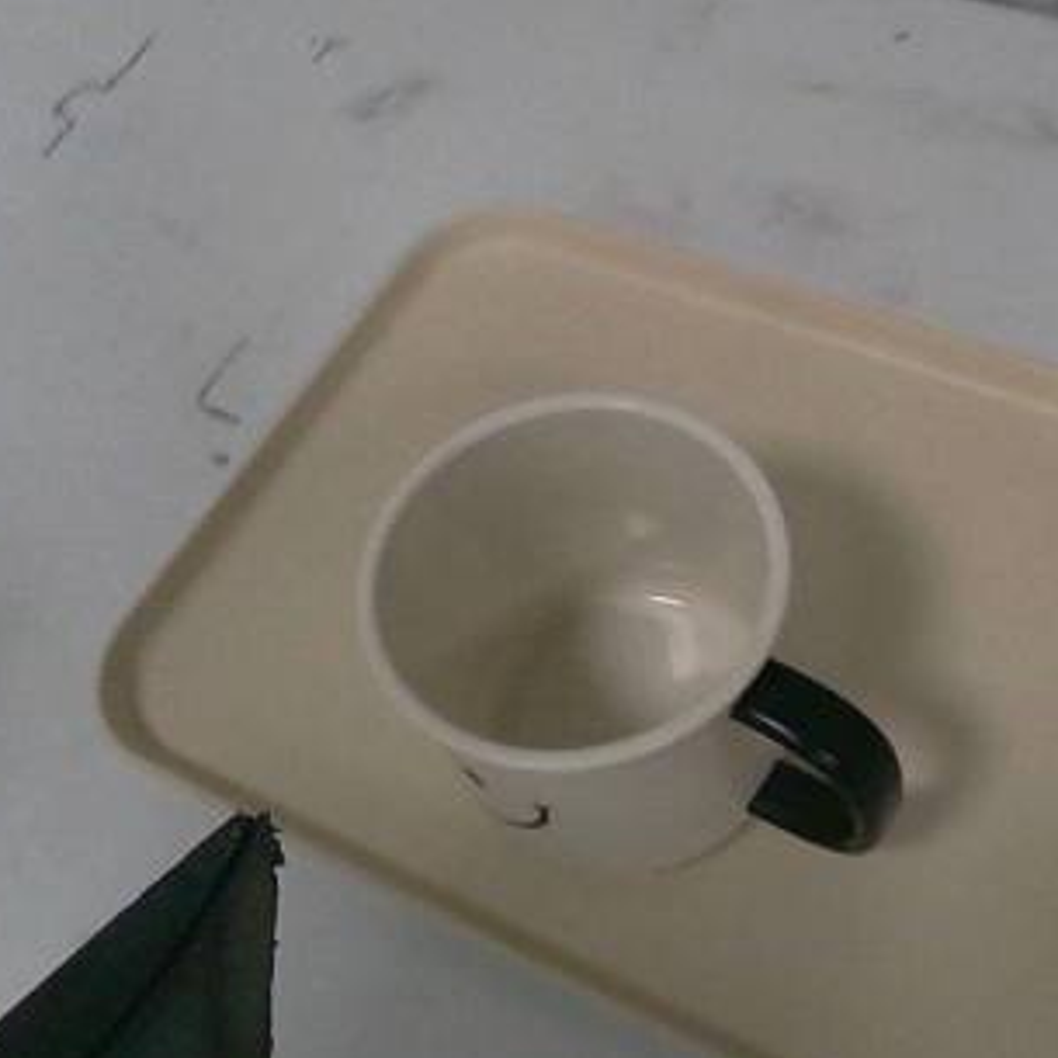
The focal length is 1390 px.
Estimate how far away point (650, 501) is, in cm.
34.1
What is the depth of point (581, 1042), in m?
0.325
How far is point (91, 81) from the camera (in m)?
0.550
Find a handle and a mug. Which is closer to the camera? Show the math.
Handle: at (837, 792), depth: about 29.0 cm
Mug: at (577, 567), depth: about 37.0 cm
Depths: 29.0 < 37.0
Closer to the camera: handle
